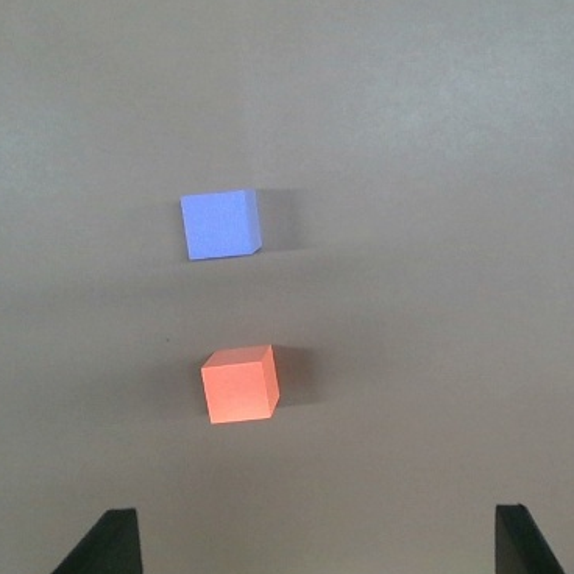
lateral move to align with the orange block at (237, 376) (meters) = left 0.10
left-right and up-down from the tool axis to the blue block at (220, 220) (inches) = left 4 / up 3
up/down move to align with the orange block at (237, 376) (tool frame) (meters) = down 0.07
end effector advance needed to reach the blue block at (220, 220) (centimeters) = 41
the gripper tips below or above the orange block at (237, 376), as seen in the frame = below
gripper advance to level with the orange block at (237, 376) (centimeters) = 43
